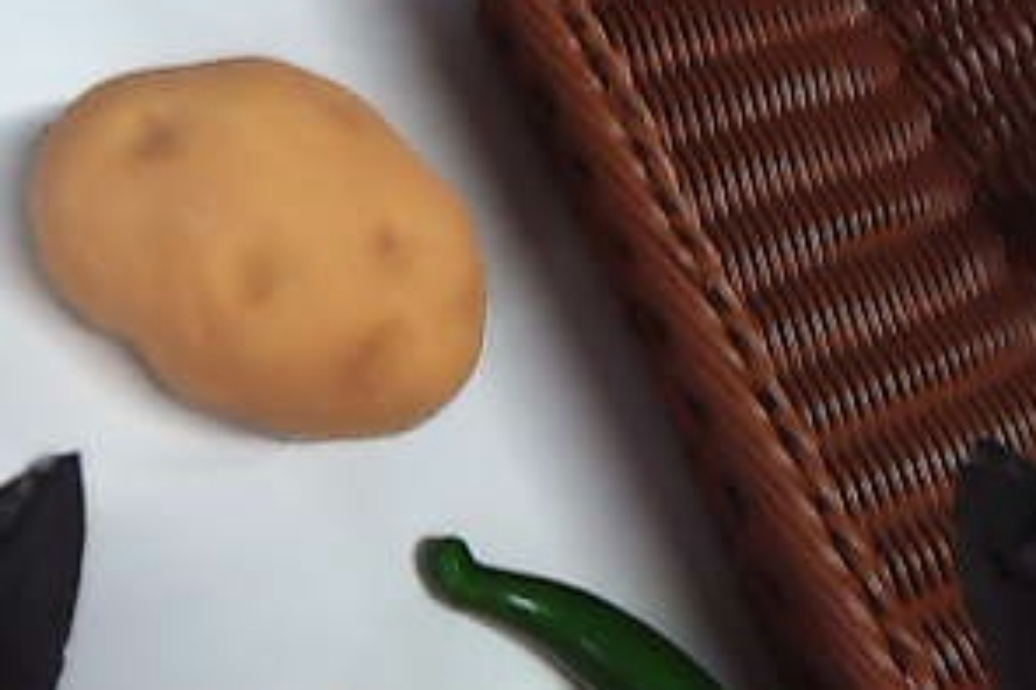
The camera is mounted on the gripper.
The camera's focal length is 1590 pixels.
Prompt: If the robot kept only the left half of the image, would the part of the basket near (827, 57) still be visible? Format: JSON
Response: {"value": "no"}

Prompt: To back away from the tan potato, should the gripper move toward the right or left side of the image? Format: JSON
Response: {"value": "right"}

